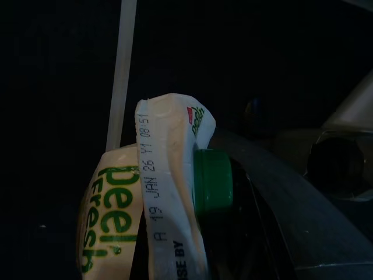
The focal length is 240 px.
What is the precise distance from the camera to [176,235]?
63 mm

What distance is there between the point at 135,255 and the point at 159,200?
0.016m

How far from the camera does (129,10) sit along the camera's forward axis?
0.545 metres

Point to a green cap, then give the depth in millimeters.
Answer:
(214,182), 75 millimeters

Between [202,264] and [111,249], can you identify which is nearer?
[202,264]

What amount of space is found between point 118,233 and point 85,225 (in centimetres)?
2.3

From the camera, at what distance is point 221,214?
7.5cm

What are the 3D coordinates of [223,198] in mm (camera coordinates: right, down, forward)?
(11, 18, 74)

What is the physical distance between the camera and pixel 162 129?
0.266ft

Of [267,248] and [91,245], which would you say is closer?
[267,248]

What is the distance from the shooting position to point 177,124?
8.2cm

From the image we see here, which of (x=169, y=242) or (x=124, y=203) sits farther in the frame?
(x=124, y=203)

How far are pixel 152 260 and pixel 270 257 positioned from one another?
0.101ft

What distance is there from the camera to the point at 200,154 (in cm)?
8.2

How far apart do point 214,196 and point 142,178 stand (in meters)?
0.023

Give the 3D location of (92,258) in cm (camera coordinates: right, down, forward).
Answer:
(-3.6, 4.5, 9.0)

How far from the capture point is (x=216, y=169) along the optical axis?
7.7 centimetres

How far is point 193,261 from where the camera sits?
0.062 meters
